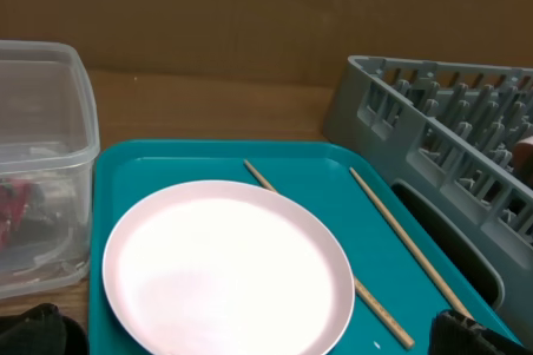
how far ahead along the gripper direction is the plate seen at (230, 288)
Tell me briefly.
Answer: Around 15.4 cm forward.
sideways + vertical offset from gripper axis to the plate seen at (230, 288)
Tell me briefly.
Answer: Move the gripper 1.3 cm left and 12.0 cm down.
